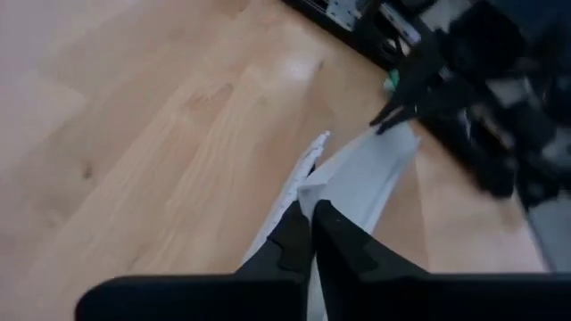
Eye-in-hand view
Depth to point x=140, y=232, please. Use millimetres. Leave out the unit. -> 180
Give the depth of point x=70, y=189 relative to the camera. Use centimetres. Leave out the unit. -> 17.4
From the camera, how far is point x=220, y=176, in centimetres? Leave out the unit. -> 23.0
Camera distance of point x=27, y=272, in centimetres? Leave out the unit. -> 14.5
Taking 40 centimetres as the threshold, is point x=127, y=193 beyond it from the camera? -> no
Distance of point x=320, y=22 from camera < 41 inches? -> yes
